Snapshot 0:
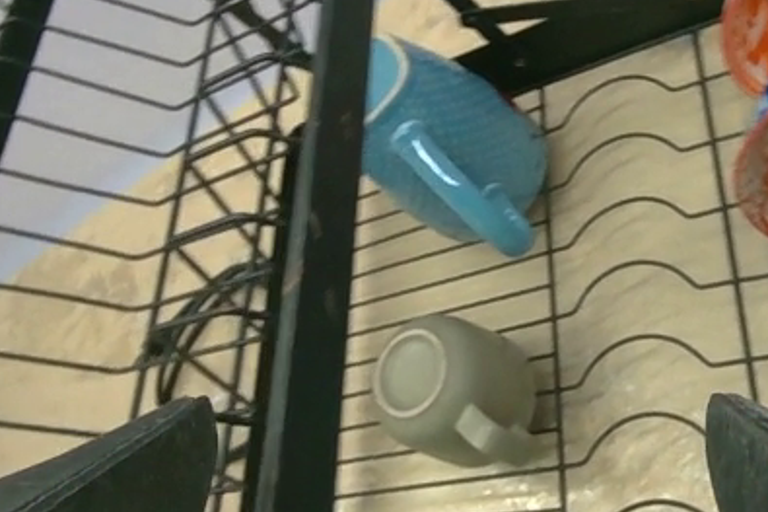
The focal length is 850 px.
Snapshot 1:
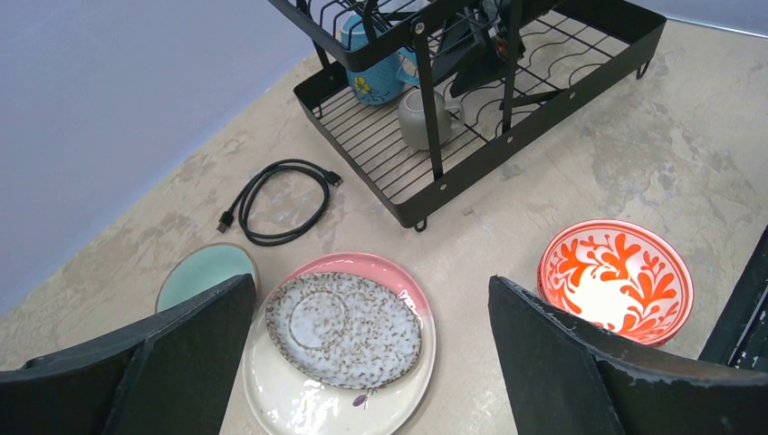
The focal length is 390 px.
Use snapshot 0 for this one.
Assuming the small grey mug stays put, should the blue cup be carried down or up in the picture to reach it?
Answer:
Down
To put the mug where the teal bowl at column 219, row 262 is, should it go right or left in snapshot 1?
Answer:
Left
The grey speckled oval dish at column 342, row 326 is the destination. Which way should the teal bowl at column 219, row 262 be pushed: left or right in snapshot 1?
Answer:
Right
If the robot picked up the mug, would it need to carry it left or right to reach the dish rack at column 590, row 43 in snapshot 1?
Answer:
Right
